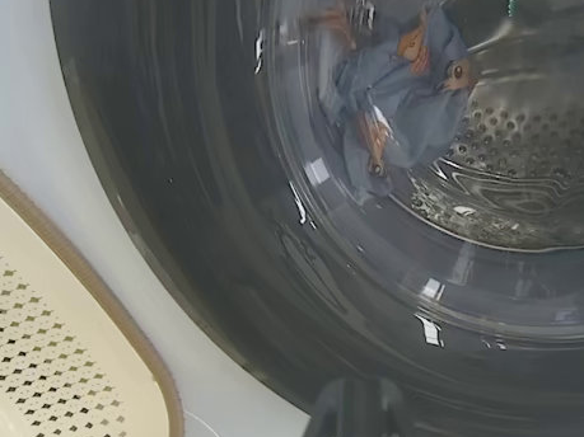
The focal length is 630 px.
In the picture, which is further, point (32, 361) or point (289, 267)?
point (32, 361)

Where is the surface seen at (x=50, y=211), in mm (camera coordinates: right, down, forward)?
(-154, -3, 429)

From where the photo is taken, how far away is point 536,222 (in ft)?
1.24

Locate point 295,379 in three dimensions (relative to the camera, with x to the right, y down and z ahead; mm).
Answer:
(3, 100, 382)

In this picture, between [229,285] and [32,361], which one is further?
[32,361]

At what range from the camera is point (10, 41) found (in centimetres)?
37.3

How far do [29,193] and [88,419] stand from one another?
184mm

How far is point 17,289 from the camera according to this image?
449mm

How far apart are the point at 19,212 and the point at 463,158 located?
285 mm

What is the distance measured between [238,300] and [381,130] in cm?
14.6

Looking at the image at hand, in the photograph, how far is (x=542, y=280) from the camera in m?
0.36

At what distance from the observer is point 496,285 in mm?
381

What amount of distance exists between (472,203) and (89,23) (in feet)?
0.79

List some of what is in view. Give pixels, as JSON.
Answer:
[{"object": "drum", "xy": [528, 161]}]

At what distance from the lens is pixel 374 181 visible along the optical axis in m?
0.42

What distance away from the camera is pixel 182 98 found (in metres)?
0.32

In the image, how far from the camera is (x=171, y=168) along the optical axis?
0.34 metres
